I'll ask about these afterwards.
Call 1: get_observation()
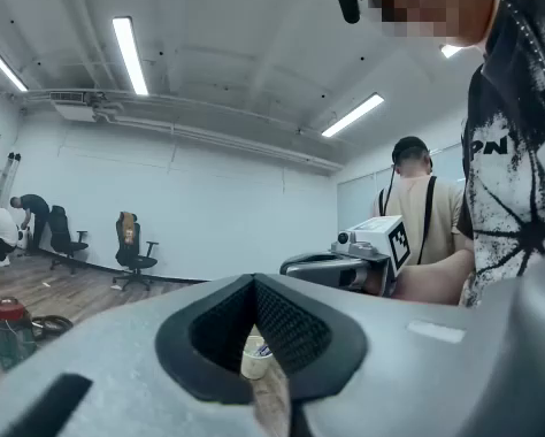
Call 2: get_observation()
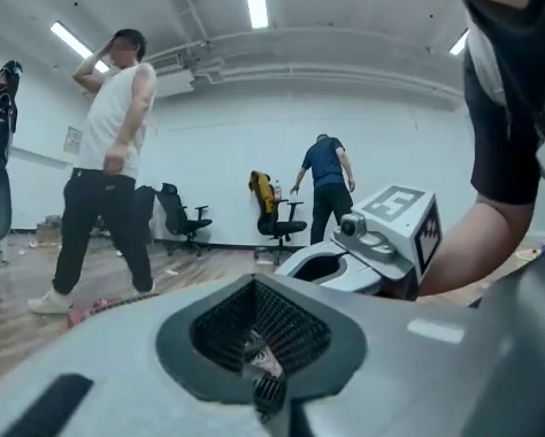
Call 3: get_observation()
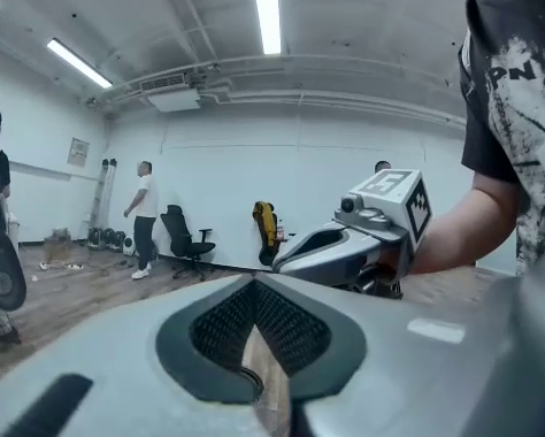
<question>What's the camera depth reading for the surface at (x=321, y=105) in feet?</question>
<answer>7.9 ft.</answer>
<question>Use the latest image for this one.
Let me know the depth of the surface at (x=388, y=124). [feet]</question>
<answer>9.0 ft.</answer>
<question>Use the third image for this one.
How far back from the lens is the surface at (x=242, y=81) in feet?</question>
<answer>8.2 ft.</answer>
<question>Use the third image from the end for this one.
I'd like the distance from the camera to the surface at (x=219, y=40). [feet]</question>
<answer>5.8 ft.</answer>
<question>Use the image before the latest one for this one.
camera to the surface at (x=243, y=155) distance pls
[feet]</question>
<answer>9.0 ft.</answer>
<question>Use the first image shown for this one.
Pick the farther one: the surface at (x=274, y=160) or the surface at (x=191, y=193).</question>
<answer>The surface at (x=274, y=160).</answer>
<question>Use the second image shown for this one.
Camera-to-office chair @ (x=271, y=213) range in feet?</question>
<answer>7.2 ft.</answer>
